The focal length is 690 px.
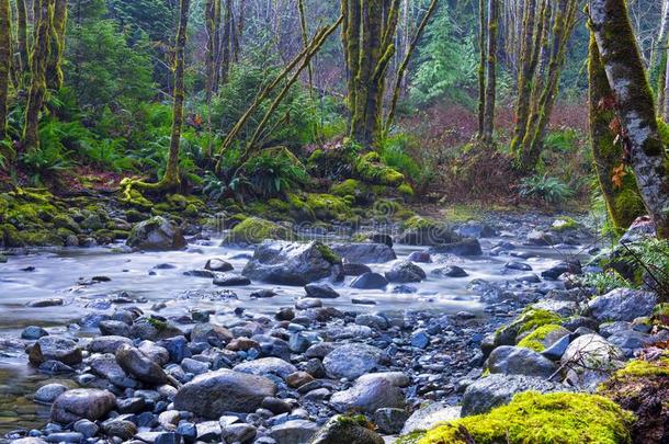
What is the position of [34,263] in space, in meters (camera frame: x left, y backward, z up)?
(4.42, -10.12, -0.61)

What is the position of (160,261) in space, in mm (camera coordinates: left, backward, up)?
(2737, -10820, -622)

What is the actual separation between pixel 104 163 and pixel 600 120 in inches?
465

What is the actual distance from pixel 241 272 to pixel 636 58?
649 cm

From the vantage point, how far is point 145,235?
466 inches

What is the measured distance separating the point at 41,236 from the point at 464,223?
916 centimetres

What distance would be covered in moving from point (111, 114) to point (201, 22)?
82.1ft

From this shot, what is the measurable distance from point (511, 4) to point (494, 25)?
71.6 ft

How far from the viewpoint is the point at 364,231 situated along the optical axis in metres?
14.7

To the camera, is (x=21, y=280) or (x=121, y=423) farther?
(x=21, y=280)

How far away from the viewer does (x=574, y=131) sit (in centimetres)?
2406

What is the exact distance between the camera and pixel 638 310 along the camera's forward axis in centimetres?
529

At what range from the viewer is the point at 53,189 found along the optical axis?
530 inches

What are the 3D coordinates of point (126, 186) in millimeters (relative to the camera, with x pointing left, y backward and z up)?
(4321, -14289, 730)

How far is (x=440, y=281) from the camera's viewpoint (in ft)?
32.2

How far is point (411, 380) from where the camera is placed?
509 centimetres

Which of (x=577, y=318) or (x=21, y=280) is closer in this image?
(x=577, y=318)

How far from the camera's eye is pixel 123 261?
1062 centimetres

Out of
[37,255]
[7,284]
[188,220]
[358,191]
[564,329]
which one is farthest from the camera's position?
[358,191]

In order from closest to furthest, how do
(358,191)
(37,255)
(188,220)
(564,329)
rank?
(564,329) < (37,255) < (188,220) < (358,191)

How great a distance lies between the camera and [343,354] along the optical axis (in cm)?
541

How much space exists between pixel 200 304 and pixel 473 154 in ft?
40.5

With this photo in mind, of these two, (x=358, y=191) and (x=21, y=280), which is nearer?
(x=21, y=280)
